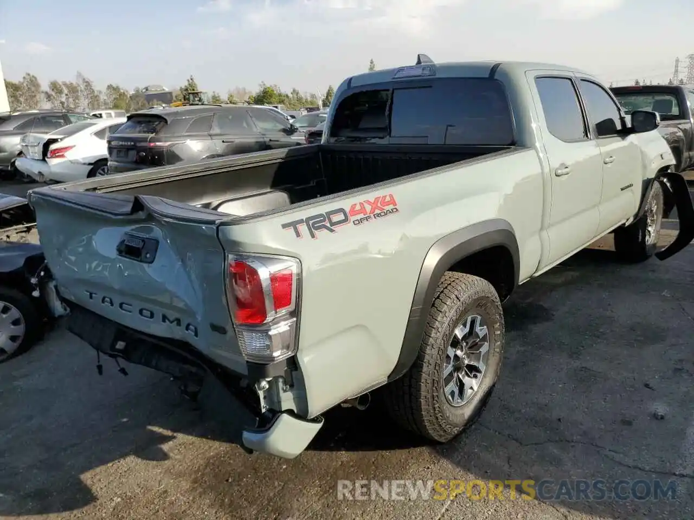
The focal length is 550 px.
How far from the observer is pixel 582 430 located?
301 cm

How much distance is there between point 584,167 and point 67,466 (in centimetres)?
377

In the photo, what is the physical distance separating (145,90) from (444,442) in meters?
35.3

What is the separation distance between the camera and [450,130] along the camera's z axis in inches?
156

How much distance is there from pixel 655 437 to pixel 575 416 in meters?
0.40

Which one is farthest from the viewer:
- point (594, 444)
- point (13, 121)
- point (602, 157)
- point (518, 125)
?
point (13, 121)

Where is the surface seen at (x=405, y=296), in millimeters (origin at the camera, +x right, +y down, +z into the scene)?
(257, 161, 2422)

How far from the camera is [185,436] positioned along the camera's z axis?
10.3 feet

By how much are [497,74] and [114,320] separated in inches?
108

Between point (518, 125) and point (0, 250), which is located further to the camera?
point (0, 250)

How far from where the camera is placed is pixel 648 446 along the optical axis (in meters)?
2.85

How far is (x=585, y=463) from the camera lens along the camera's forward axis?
2750 millimetres

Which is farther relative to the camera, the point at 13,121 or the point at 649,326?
the point at 13,121

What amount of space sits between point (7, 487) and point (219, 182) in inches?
85.4

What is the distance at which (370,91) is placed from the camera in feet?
14.6

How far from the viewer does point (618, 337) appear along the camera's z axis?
407 cm

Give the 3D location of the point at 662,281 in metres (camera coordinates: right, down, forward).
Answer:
(2.95, 0.20, 5.14)

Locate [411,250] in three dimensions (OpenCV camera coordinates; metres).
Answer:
(0.28, -0.04, 2.43)

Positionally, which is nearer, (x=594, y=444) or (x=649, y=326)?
(x=594, y=444)

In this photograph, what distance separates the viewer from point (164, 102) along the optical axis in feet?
103

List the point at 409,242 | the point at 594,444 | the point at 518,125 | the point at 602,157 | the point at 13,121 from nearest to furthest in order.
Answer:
the point at 409,242 < the point at 594,444 < the point at 518,125 < the point at 602,157 < the point at 13,121

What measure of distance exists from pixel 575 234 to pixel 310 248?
105 inches

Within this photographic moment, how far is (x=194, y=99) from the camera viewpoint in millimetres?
24750
